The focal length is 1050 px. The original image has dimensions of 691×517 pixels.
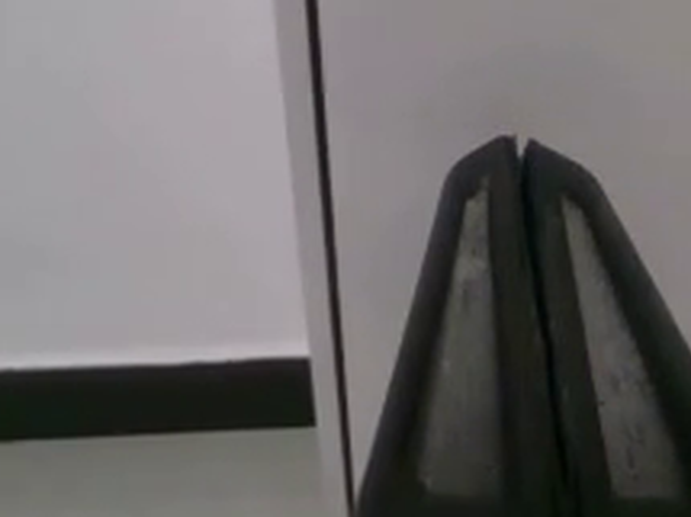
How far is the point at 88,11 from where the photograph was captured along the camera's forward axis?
0.682 meters

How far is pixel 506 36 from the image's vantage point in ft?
1.139

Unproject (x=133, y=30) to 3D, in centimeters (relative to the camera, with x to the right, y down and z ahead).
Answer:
(-13.5, -14.7, 69.0)

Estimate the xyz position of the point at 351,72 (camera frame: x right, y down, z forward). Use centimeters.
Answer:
(0.3, -6.2, 35.1)

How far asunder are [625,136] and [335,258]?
0.116 meters

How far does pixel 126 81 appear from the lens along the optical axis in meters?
0.714

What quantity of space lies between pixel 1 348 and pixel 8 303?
4.8 centimetres

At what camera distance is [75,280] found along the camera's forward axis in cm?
82.4

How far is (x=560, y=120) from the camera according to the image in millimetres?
371

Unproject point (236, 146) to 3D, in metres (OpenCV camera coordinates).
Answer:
(-0.075, -0.079, 0.747)

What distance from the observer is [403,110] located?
14.28 inches

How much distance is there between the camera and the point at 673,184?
15.47 inches

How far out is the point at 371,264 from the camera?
40.3 centimetres

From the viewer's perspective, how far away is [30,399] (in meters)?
0.884

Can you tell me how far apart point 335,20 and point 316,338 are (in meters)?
0.138
